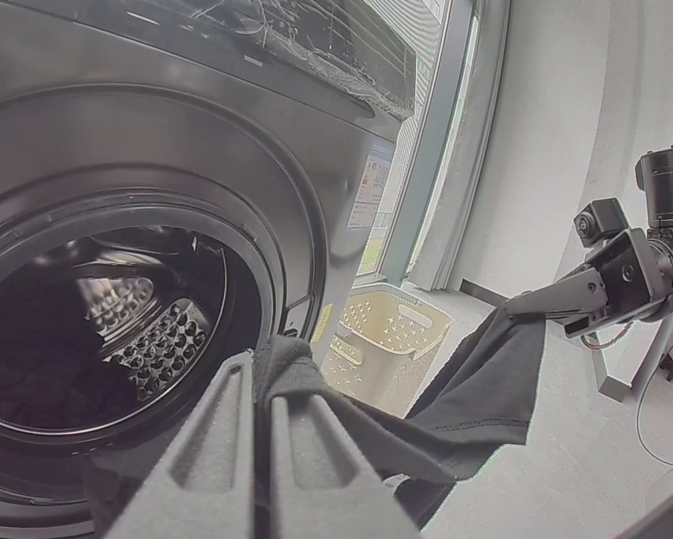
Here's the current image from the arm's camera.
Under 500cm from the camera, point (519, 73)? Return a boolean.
True
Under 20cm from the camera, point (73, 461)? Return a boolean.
False
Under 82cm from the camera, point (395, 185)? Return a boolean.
False
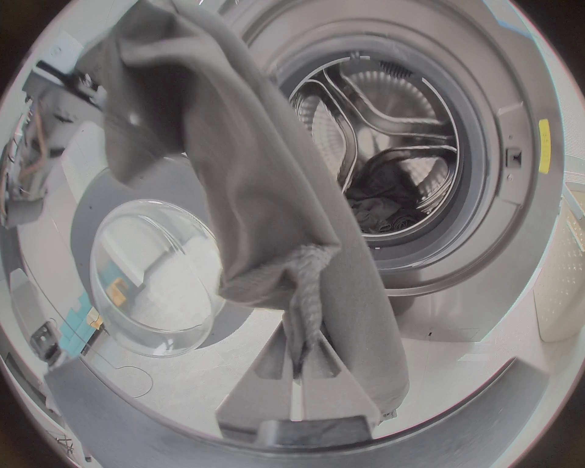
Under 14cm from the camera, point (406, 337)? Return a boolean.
False
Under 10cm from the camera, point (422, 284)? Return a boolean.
False
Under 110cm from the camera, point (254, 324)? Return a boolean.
True
